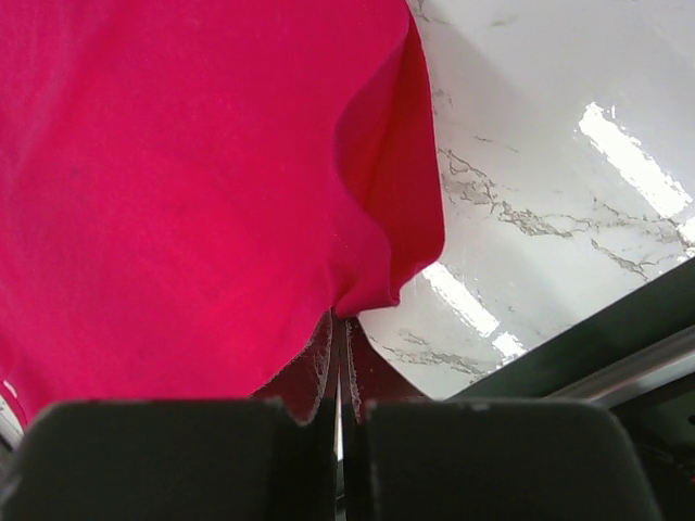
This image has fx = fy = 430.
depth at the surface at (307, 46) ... 9 inches.
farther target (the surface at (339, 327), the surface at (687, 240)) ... The surface at (687, 240).
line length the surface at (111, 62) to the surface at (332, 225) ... 7 inches.
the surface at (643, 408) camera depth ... 8 inches.
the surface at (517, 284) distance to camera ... 9 inches.
